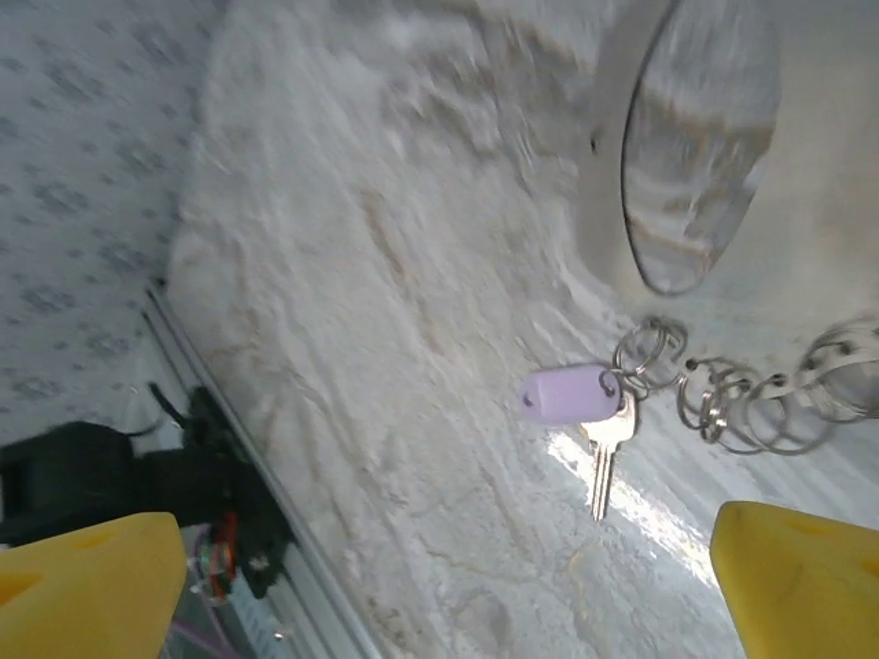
What's the lilac key at column 572, row 394's width in metres? No need to be exact. Answer: 0.02 meters
how far is the small key at column 609, row 433 from the lilac key at column 572, row 394 in real life
(Unit: metres) No need to be exact. Answer: 0.02 meters
the depth at the lilac key at column 572, row 394 in metres? No need to be exact. Answer: 0.22 meters
How far is the small key at column 609, row 433 from where the picture was taken in metres? No need to be exact. Answer: 0.21 meters
